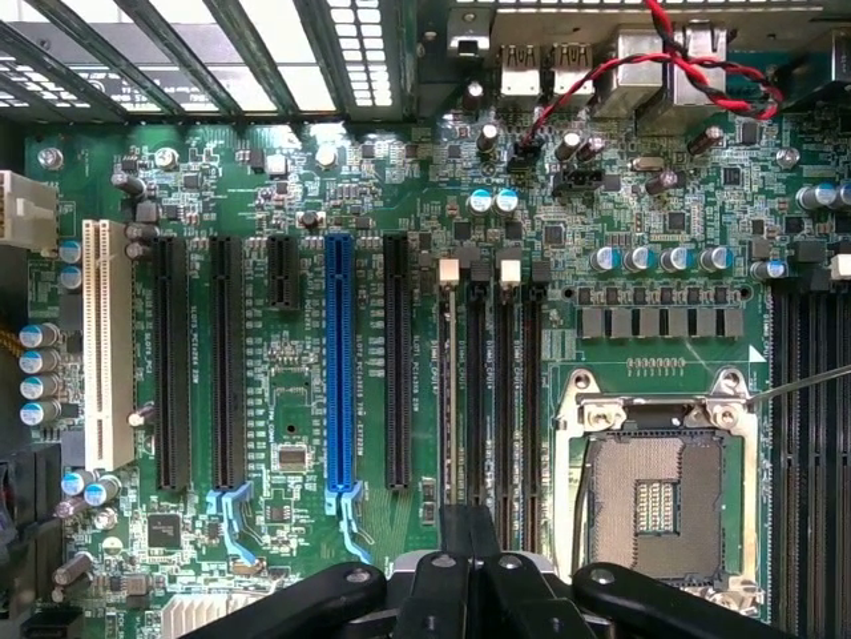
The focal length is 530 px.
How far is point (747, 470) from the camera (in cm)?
19.4
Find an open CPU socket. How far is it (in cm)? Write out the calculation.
Position in the image: (658, 499)
Edge pixels: (553, 492), (757, 491)
Apparent span = sqrt((757 - 553)^2 + (492 - 491)^2) = 204 px
True span: about 7.7 cm
Depth = focal length * true span / apparent span = 530 * 7.7 / 204 = 20.0 cm
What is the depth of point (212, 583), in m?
0.19
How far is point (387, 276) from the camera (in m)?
0.19
